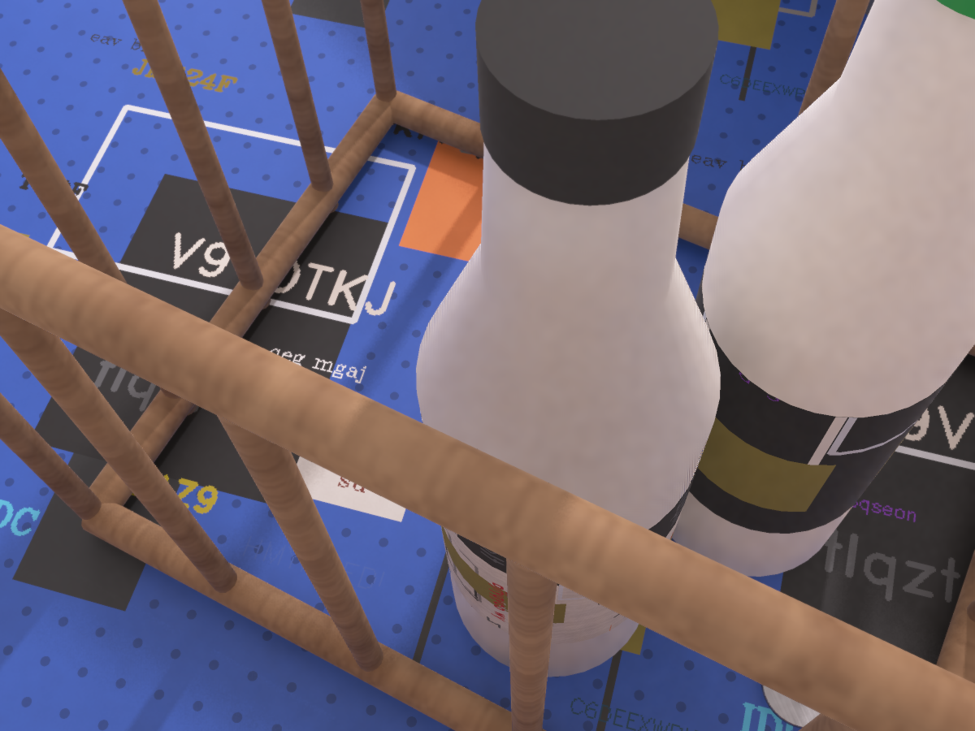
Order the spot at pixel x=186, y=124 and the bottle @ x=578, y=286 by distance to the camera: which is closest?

The bottle @ x=578, y=286 is in front.

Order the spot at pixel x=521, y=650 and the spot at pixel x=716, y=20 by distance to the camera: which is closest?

The spot at pixel x=716, y=20 is in front.

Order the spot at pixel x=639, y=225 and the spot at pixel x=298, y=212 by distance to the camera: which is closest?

The spot at pixel x=639, y=225 is in front.

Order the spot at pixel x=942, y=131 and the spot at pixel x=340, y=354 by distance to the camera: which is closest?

The spot at pixel x=942, y=131 is in front.

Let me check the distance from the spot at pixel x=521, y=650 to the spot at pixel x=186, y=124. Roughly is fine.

The distance is about 178 mm.

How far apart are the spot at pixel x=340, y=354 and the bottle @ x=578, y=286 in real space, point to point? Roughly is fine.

Estimated: 226 mm.

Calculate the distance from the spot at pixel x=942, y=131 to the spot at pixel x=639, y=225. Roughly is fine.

That's roughly 61 mm.

